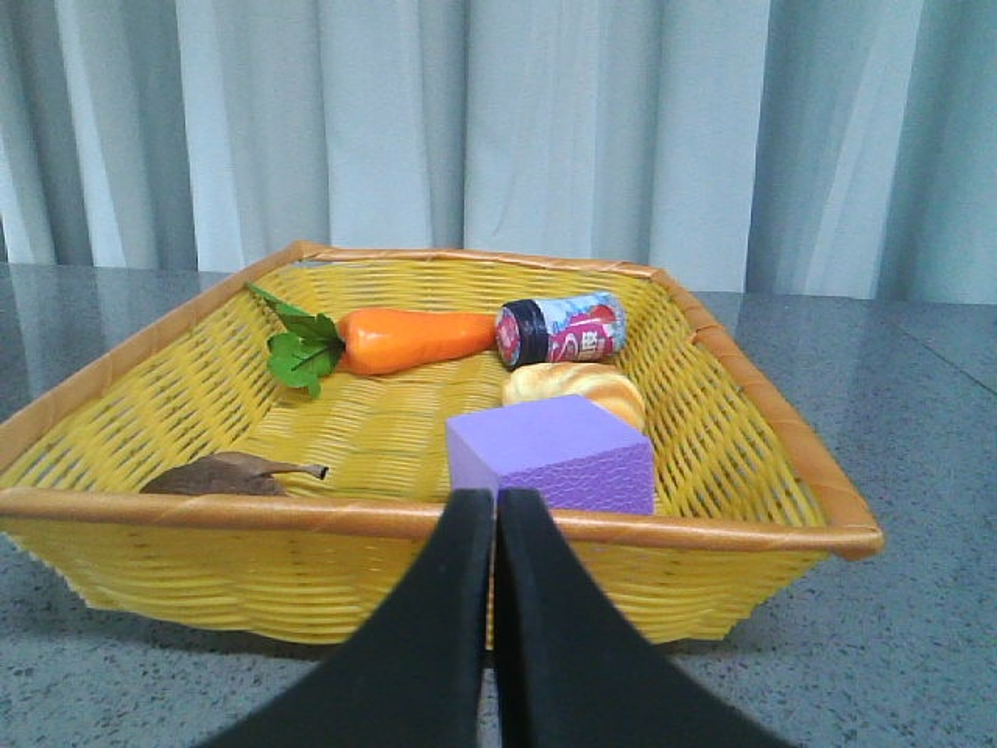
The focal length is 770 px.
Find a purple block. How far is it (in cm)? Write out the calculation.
Pixel: (549, 452)
Endpoints: (449, 446), (651, 458)
Size in the image = sqrt((651 - 449)**2 + (458 - 446)**2) = 202 px
Actual size ~ 7.5 cm
Distance = focal length * actual size / size in the image = 770 * 7.5 / 202 = 28.6 cm
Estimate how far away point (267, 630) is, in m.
0.26
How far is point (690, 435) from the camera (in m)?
0.37
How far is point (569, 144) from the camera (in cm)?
69.2
